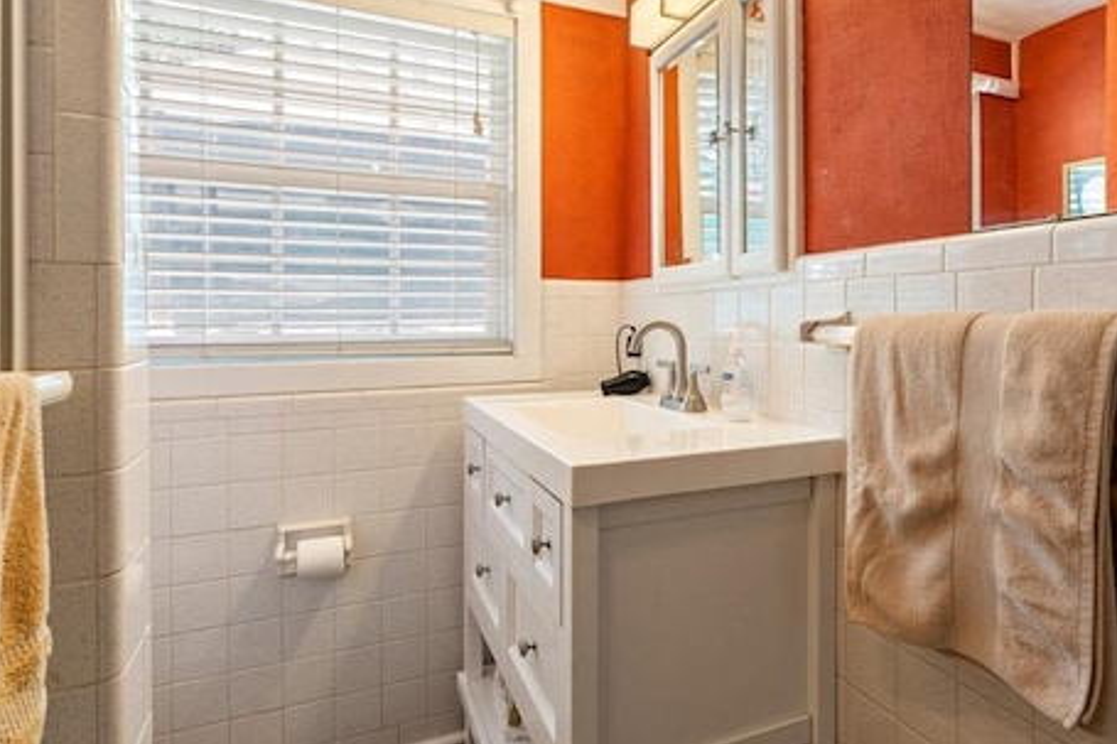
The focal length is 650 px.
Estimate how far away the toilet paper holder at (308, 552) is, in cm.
170.6
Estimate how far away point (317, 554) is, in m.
1.660
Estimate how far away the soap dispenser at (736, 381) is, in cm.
144.2
